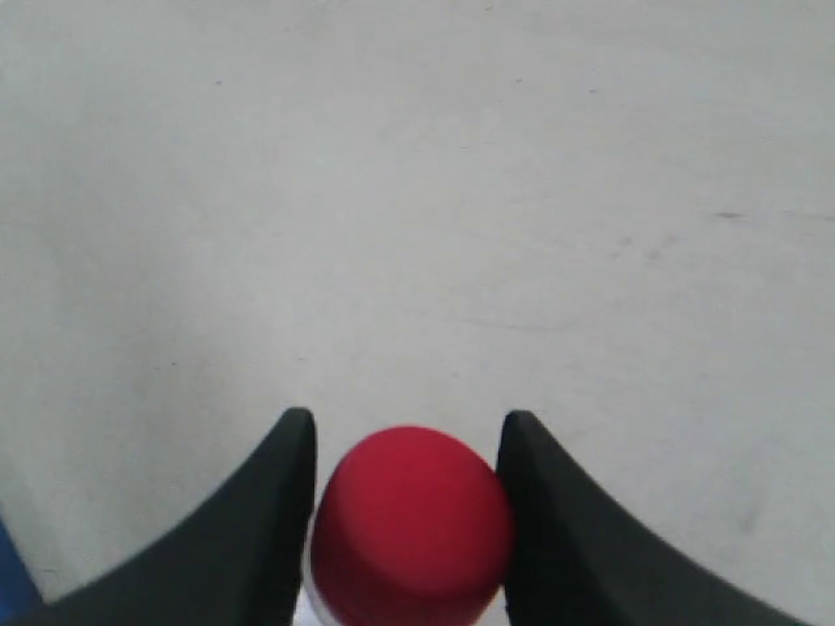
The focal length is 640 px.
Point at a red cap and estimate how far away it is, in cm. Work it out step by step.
Pixel: (411, 523)
Opposite edges: (313, 525), (512, 525)
Size in pixels = 512 - 313 = 199 px
Actual size ≈ 3.0 cm
Distance = focal length * actual size / size in pixels = 640 * 3.0 / 199 = 9.6 cm
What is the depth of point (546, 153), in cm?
29.2
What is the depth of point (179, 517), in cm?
33.8
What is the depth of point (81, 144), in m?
0.536
